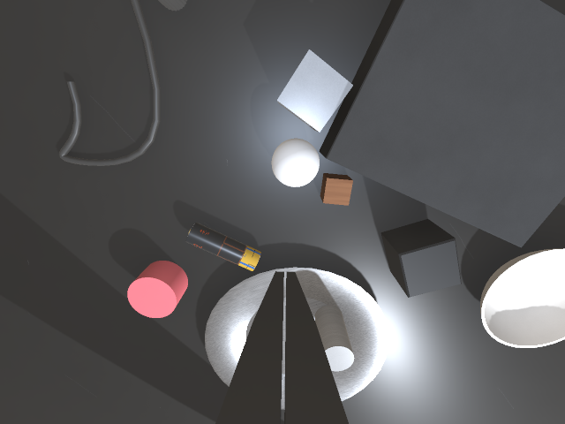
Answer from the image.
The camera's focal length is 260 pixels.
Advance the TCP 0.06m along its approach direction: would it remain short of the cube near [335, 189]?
Yes
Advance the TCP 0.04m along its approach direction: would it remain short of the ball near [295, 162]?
Yes
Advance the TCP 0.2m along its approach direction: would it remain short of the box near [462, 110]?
No
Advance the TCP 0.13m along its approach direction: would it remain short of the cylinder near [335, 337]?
No
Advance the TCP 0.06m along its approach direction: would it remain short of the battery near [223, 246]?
Yes
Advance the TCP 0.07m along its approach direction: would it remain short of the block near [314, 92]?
Yes
